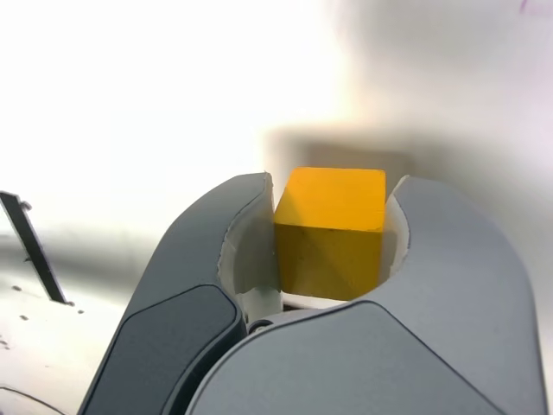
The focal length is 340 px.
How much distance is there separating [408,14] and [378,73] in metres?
0.026

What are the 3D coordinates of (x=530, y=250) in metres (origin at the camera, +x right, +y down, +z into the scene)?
(0.148, 0.024, 0.193)

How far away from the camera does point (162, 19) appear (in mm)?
162

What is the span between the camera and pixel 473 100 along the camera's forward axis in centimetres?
15.3

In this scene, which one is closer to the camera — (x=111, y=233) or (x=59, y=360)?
(x=111, y=233)

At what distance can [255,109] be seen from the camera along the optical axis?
0.179m

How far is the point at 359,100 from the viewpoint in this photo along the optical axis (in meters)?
0.164

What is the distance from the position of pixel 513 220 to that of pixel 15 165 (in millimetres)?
332

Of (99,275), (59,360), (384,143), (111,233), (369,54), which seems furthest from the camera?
(59,360)

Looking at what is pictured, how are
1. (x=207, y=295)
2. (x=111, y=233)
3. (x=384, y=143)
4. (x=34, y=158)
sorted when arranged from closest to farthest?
(x=207, y=295), (x=384, y=143), (x=34, y=158), (x=111, y=233)

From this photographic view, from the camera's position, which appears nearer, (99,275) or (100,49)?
(100,49)

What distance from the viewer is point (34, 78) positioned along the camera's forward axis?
19.8cm

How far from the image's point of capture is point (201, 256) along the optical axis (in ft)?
0.273

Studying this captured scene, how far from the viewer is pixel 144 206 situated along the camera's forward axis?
243 millimetres

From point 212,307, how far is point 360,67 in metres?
0.132

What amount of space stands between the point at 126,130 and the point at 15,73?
0.071 metres

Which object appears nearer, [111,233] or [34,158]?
[34,158]

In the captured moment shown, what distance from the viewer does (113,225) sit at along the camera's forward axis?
0.264m

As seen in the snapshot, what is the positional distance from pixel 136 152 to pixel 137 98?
0.122ft

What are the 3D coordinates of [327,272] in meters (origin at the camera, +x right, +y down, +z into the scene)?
(0.019, 0.023, 0.119)

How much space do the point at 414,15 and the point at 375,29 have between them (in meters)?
0.016

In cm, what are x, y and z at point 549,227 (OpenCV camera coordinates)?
(15.0, 1.1, 18.1)

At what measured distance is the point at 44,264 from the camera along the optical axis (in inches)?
12.71
